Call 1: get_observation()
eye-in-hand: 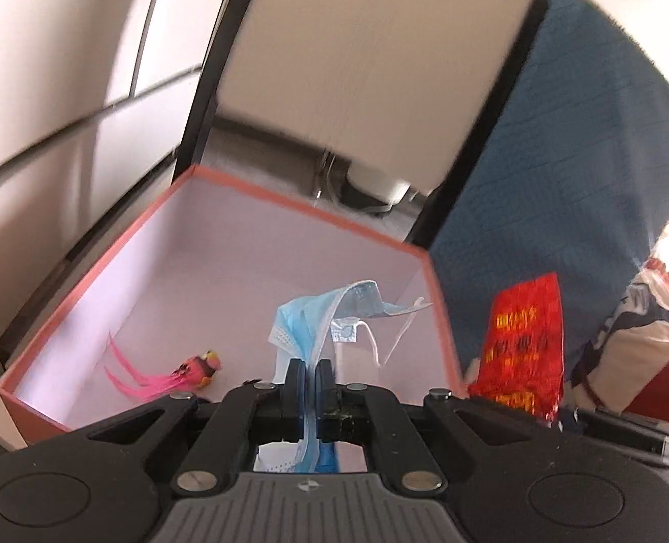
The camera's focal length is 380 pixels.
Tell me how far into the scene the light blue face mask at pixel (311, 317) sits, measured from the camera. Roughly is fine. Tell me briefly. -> About 167 mm.
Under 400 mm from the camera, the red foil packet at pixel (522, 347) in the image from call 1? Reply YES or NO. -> YES
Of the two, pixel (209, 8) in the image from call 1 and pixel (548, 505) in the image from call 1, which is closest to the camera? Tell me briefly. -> Should be pixel (548, 505) in the image from call 1.
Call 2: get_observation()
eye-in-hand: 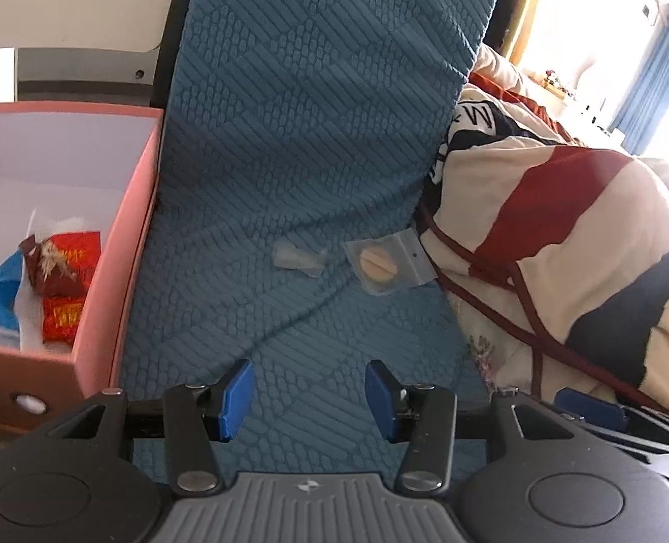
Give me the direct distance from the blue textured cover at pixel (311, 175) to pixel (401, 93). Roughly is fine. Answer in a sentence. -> My estimate is 157 mm.
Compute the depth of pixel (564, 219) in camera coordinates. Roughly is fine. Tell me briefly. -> 352 mm or so.
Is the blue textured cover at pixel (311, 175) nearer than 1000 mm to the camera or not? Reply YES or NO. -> YES
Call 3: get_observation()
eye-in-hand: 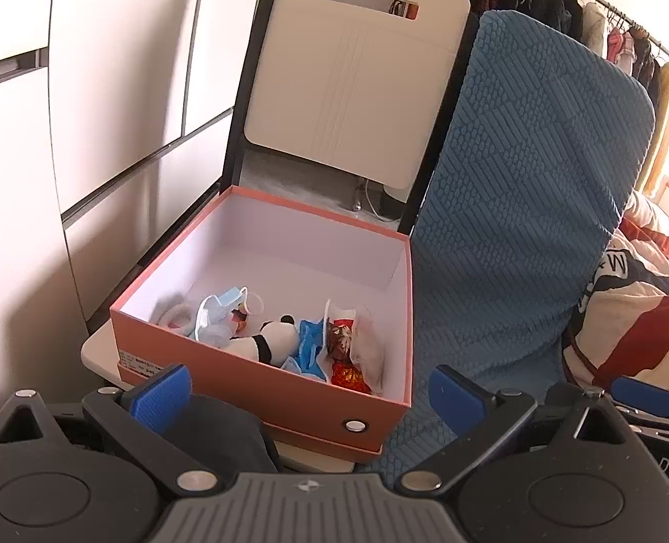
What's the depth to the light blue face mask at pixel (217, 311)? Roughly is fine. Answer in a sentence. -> The depth is 453 mm.
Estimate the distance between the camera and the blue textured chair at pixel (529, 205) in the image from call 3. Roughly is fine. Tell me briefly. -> Around 558 mm.
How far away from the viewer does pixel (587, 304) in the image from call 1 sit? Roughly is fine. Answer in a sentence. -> I'd say 505 mm.
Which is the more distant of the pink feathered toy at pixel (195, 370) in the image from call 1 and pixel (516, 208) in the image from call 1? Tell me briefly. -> Probably pixel (516, 208) in the image from call 1.
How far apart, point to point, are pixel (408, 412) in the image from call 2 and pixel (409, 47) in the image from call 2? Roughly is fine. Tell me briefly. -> About 432 mm apart.
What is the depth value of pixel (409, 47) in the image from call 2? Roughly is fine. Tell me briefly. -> 398 mm.
